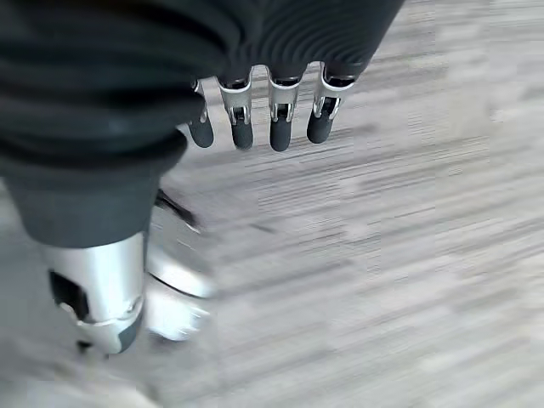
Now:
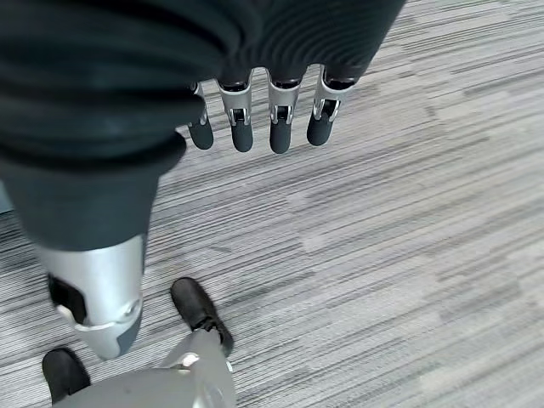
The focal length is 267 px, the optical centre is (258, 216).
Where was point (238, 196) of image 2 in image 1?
[289, 175]
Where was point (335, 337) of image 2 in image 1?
[357, 321]
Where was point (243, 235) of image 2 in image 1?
[290, 217]
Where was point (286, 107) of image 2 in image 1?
on the gripper
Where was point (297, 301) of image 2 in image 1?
[331, 286]
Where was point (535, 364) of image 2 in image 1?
[514, 354]
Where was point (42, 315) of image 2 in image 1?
hidden
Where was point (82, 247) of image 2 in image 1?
on the gripper
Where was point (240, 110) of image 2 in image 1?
on the gripper
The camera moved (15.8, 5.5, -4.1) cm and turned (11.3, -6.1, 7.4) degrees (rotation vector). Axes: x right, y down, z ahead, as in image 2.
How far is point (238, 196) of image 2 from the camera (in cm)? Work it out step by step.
Match in image 1: (289, 175)
Lens distortion: small
Corrected for the turn = (289, 175) rotated by (-11.3, 6.1, -7.4) degrees = (316, 222)
Parallax in x = 316 - 238 = 78 px
Pixels from centre = 316 - 258 = 58 px
Depth = (focal length * move right - pixels from centre * move ahead) / parallax = (267 * 15.8 - 58 * (-4.1)) / 78 = (4218.6 - (-237.8)) / 78 = 4456.4 / 78 = 57.1 cm
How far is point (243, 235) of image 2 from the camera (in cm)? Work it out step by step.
Match in image 1: (290, 217)
Lens distortion: small
Corrected for the turn = (290, 217) rotated by (-11.3, 6.1, -7.4) degrees = (324, 265)
Parallax in x = 324 - 243 = 81 px
Pixels from centre = 324 - 258 = 66 px
Depth = (focal length * move right - pixels from centre * move ahead) / parallax = (267 * 15.8 - 66 * (-4.1)) / 81 = (4218.6 - (-270.6)) / 81 = 4489.2 / 81 = 55.4 cm
